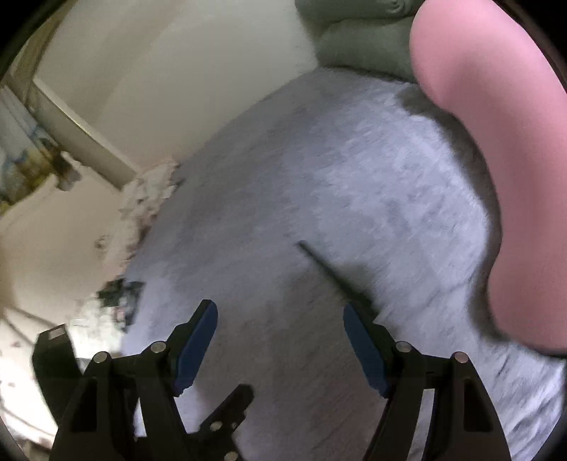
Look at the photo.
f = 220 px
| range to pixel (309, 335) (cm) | 20.5 |
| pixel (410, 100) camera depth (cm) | 27.7 |
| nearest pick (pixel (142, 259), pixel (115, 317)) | pixel (115, 317) |
